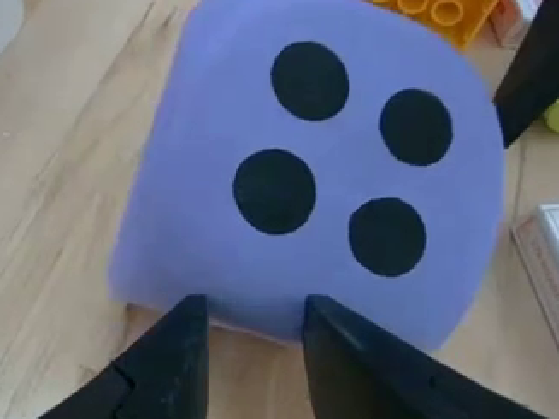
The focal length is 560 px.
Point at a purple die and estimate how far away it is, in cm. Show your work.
Location: (317, 190)
Endpoints: (152, 127), (500, 214)
Size in the image = sqrt((500 - 152)^2 + (214 - 127)^2) = 359 px
Real size: about 7.7 cm
Depth = focal length * real size / size in the image = 560 * 7.7 / 359 = 12.0 cm
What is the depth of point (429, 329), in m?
0.12
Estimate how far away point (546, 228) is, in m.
0.20
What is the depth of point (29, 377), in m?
0.17
